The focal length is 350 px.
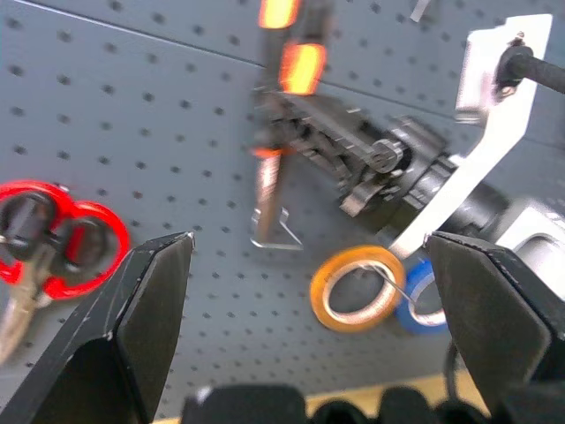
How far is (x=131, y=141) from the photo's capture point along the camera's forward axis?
0.250m

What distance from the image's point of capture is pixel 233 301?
355mm

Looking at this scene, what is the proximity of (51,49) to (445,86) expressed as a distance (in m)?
0.311

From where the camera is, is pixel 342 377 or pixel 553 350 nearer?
pixel 553 350

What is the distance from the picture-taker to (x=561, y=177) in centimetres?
43.2

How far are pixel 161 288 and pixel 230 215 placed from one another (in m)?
0.225

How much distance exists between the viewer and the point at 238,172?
28.7cm

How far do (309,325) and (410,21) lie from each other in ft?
1.055

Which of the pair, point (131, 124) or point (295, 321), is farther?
point (295, 321)

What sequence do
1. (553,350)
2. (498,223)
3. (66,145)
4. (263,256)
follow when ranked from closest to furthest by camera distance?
(553,350)
(498,223)
(66,145)
(263,256)

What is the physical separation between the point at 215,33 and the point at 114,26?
0.063 metres

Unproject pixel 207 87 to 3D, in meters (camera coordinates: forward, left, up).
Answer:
(0.250, 0.053, 0.091)

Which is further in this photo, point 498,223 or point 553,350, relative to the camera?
point 498,223

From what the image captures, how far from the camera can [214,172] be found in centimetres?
28.1

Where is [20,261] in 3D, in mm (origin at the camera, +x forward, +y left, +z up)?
(240, 182, -33)

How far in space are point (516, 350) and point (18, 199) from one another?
10.62 inches

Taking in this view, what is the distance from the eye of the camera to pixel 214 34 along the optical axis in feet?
0.772

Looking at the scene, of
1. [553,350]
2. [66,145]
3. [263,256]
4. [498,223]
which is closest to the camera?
[553,350]

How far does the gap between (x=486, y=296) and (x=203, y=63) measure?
229 millimetres

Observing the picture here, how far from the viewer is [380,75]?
0.292 metres

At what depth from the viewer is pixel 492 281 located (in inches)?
2.99

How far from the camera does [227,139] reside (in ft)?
0.890

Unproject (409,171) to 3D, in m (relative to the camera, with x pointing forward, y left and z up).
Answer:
(0.165, -0.060, 0.020)
